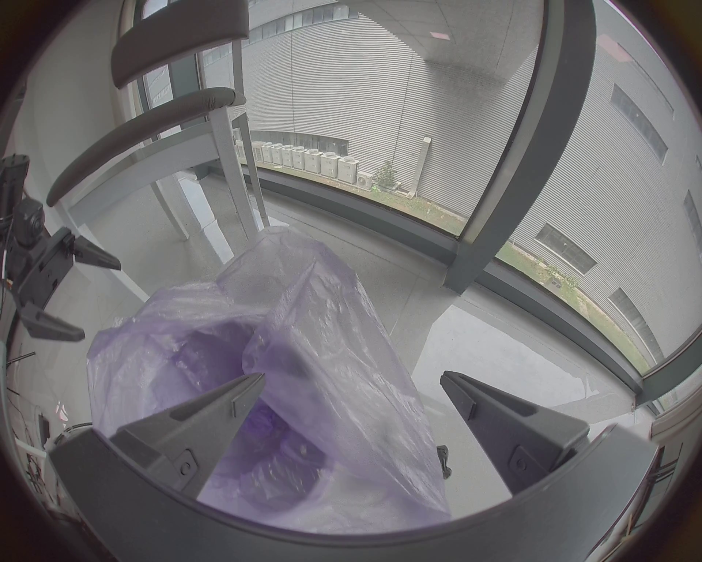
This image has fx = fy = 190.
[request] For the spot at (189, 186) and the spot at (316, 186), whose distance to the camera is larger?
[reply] The spot at (189, 186).
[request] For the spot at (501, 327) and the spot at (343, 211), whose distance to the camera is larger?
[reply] The spot at (343, 211).
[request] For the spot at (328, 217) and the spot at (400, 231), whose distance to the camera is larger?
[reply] The spot at (328, 217).
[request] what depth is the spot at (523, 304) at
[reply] 46.6 centimetres.
